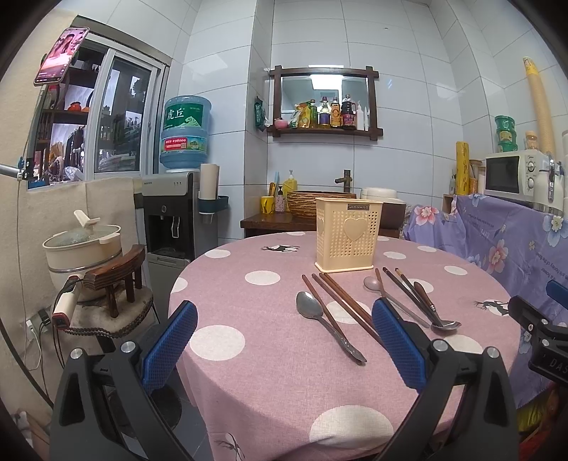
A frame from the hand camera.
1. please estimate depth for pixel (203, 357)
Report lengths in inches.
8.1 in
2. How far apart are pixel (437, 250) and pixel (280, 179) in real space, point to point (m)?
1.111 m
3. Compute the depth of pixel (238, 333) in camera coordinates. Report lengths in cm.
25.8 cm
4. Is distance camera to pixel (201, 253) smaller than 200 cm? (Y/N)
Y
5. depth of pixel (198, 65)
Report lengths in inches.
38.9 in
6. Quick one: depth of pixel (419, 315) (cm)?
27.8 cm
